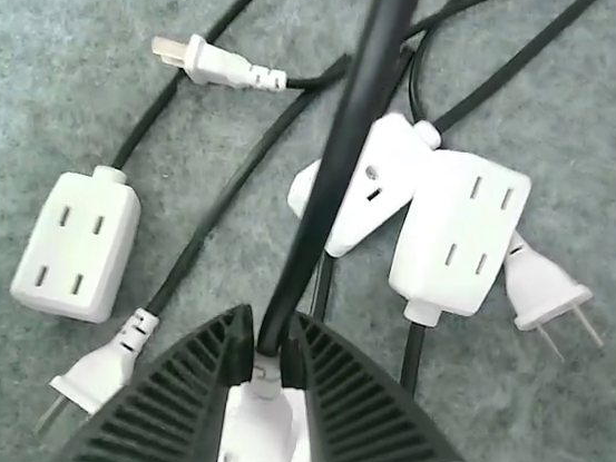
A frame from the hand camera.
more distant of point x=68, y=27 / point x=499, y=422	point x=68, y=27
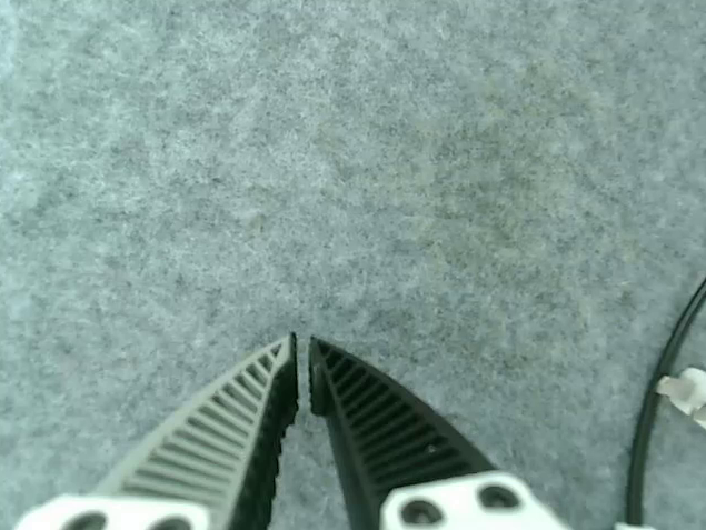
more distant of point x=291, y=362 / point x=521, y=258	point x=521, y=258
